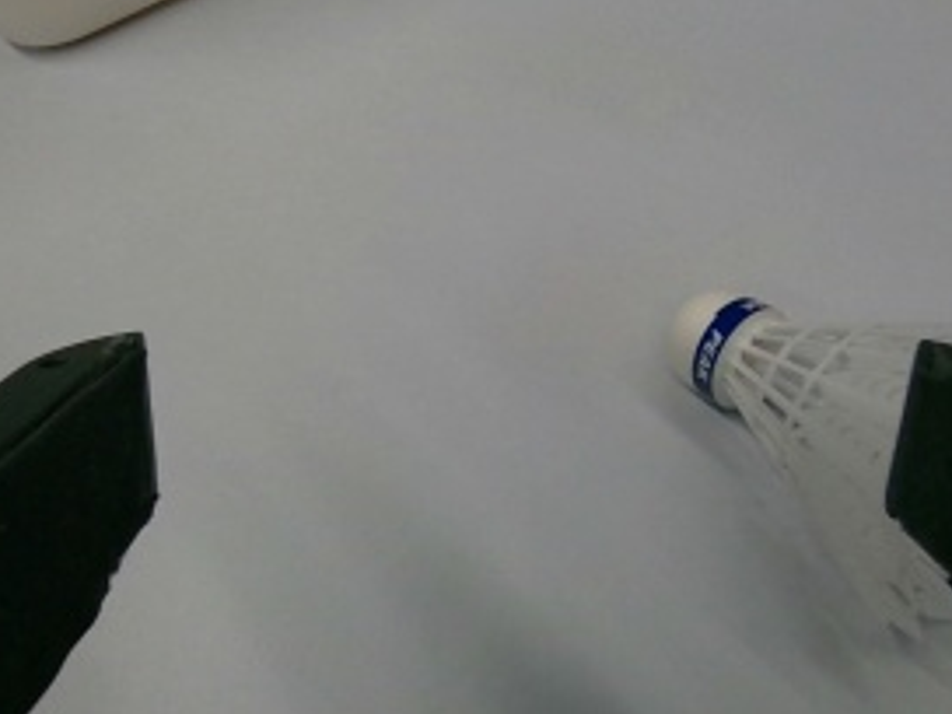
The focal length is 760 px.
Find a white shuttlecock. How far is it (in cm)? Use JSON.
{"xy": [813, 379], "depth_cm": 14.9}
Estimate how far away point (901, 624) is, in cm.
14.4
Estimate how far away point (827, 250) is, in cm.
20.6
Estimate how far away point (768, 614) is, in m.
0.149
